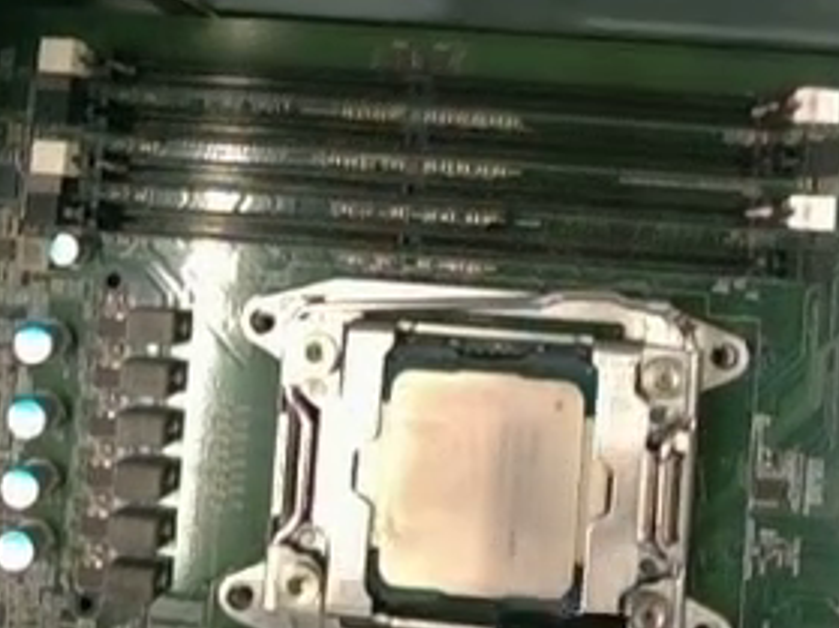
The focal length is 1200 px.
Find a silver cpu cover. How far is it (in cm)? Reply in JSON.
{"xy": [485, 449], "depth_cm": 23.4}
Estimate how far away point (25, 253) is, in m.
0.246
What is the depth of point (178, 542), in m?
0.243
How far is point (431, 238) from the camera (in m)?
0.241
